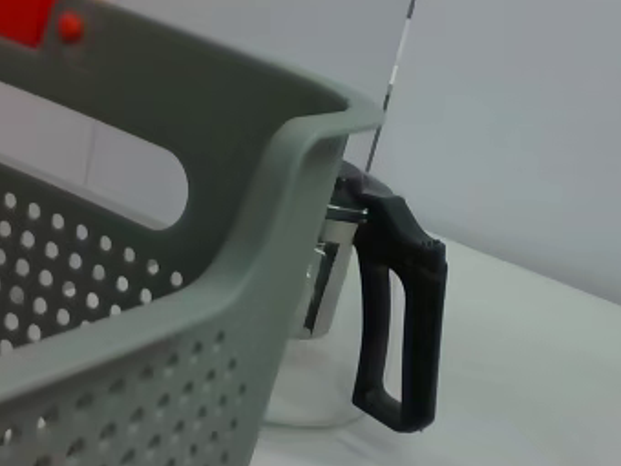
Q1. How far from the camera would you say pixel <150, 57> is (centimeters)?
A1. 34.8

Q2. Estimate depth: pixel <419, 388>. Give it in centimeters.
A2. 50.8

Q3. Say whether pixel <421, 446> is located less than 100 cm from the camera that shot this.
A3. Yep.

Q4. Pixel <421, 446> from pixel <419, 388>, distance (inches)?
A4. 2.2

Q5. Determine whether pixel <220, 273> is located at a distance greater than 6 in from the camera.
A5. Yep.

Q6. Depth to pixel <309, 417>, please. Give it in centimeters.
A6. 54.1

